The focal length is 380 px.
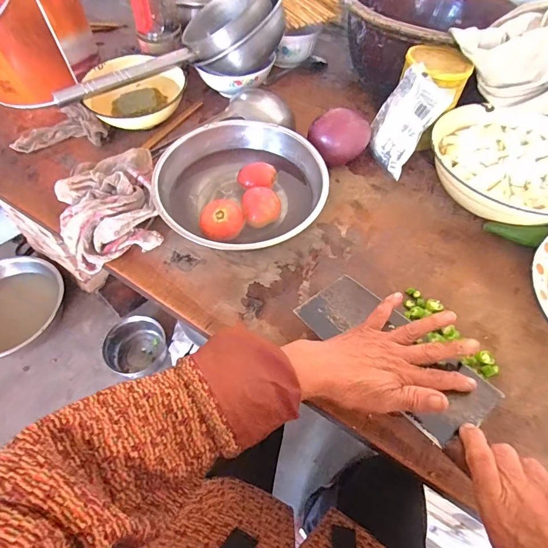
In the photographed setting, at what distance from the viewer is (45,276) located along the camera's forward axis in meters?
1.24

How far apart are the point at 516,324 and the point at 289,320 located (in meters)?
0.29

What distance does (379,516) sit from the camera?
572 millimetres

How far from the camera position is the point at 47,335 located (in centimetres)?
107.0

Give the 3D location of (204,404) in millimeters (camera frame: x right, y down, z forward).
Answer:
(-53, 101, 291)

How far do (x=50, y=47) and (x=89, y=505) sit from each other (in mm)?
745

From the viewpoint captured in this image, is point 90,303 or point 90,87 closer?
point 90,87

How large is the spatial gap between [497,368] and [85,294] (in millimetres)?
1141

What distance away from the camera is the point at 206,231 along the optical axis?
20.18 inches

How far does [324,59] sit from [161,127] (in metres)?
0.40

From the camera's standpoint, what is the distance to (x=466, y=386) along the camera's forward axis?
1.189ft

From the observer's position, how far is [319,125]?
0.58 metres

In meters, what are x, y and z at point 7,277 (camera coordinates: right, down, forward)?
(-0.811, 0.010, 1.149)

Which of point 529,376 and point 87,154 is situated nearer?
point 529,376

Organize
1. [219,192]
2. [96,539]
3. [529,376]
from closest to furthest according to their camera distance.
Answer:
[96,539], [529,376], [219,192]

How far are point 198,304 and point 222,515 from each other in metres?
0.26

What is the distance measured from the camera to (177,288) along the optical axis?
51.6 cm

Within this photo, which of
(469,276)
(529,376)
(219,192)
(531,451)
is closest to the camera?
(531,451)

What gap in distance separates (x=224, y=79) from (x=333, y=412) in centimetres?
61.7

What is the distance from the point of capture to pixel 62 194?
557mm

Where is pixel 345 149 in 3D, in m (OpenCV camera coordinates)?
(0.114, -0.198, 0.601)

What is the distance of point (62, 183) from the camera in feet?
1.81

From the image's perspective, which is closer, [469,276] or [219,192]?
[469,276]
